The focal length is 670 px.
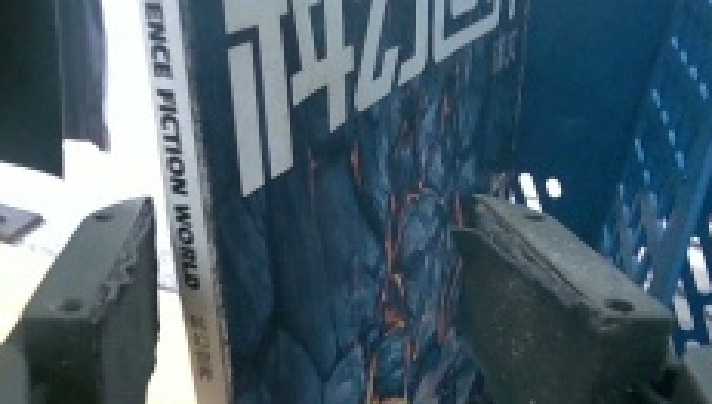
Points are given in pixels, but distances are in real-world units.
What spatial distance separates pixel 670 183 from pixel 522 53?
8.7cm

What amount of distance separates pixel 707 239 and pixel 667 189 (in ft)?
0.359

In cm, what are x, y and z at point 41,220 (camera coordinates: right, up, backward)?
(-75.7, -4.4, -152.6)

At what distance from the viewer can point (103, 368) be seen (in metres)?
0.068

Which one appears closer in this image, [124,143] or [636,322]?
[636,322]

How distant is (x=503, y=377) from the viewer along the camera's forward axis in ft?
0.312

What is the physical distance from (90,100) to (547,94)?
1739 mm

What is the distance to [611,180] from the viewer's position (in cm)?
28.0

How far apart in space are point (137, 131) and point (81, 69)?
240 millimetres

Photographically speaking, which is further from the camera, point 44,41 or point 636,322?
point 44,41

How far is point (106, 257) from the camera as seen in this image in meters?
0.077

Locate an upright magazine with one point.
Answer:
(356, 192)

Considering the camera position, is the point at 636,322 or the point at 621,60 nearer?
the point at 636,322

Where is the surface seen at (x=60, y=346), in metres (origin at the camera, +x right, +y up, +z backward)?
(-0.030, -0.015, -0.065)

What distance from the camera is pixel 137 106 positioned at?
184.2cm

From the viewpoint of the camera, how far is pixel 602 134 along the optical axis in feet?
0.902

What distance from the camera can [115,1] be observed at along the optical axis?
169.3 cm

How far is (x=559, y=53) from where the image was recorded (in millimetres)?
268
